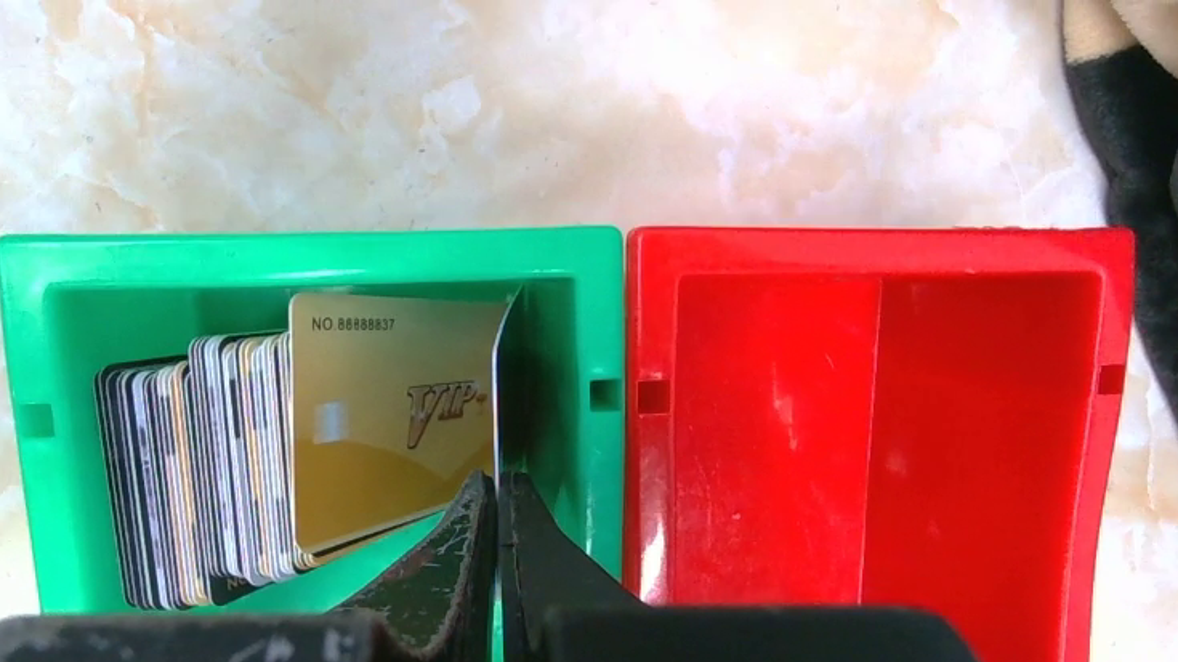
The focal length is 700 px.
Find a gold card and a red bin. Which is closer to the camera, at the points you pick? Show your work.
Gold card: pixel (393, 356), depth ≈ 15.7 cm
Red bin: pixel (875, 369), depth ≈ 23.3 cm
Compare the depths: 15.7 < 23.3
Answer: gold card
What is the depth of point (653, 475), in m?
0.148
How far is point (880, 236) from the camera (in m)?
0.151
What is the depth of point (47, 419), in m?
0.129
